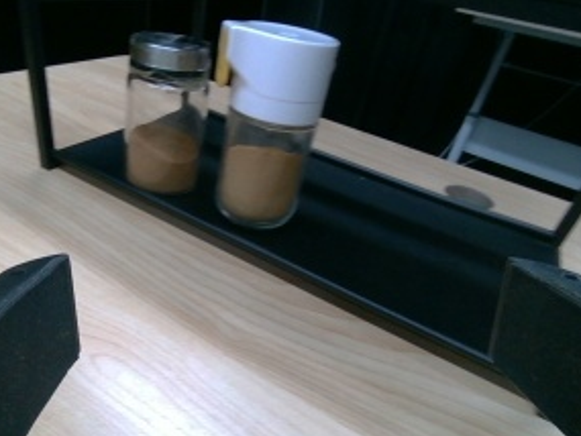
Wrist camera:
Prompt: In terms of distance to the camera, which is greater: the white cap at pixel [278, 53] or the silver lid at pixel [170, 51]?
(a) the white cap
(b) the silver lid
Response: b

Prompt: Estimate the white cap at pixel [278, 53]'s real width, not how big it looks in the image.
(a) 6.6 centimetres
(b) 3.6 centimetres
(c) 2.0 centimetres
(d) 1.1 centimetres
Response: a

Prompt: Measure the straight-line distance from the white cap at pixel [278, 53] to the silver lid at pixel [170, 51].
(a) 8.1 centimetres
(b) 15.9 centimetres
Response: a

